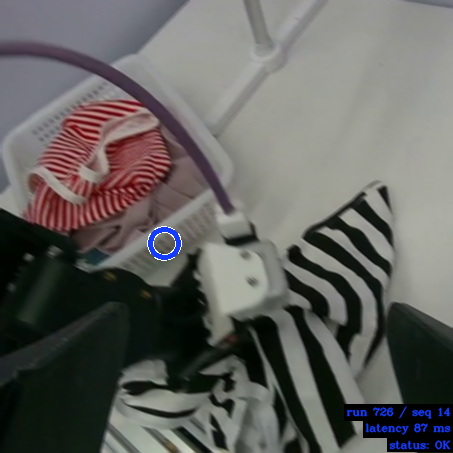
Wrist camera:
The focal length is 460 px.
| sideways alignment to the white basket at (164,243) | left by 11.6 cm |
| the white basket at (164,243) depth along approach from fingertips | 28.8 cm |
